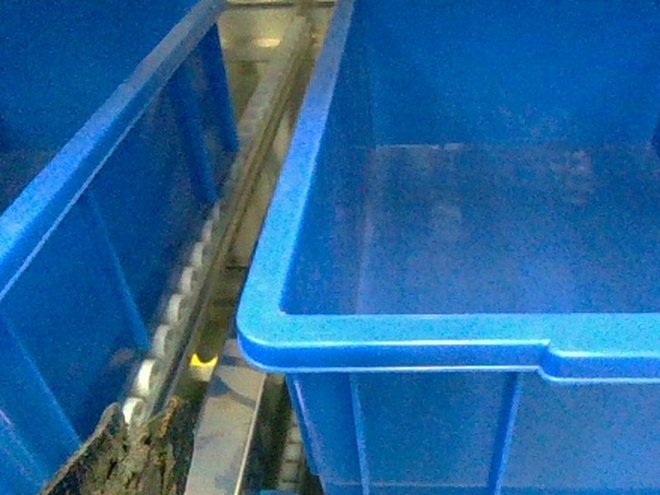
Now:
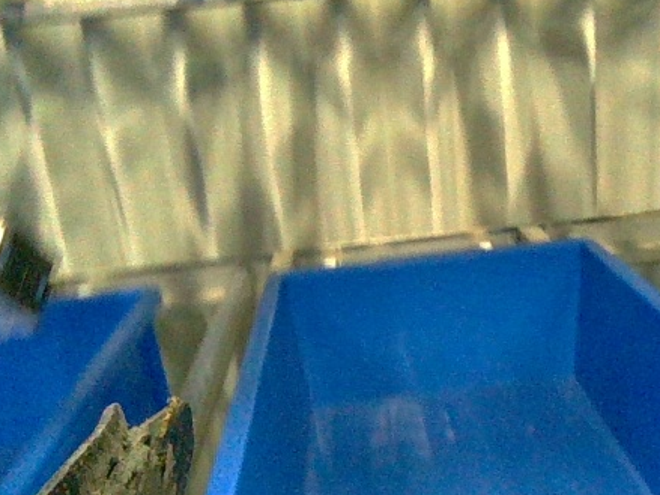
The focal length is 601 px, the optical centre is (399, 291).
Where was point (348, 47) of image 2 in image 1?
out of view
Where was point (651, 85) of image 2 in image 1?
out of view
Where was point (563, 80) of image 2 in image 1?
out of view
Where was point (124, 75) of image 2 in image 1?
out of view
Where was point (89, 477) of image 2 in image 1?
on the gripper
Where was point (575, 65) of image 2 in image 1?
out of view
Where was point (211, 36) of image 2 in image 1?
out of view
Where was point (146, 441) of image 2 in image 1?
on the gripper
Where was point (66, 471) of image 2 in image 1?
on the gripper
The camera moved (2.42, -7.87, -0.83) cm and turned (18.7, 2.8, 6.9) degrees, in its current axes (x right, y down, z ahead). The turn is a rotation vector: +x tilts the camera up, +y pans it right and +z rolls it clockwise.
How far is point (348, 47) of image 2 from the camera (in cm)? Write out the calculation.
In image 1: out of view, so can't triangulate
Depth by eye ≈ 92.8 cm
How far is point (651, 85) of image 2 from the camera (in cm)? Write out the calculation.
In image 1: out of view, so can't triangulate
Depth by eye ≈ 96.7 cm
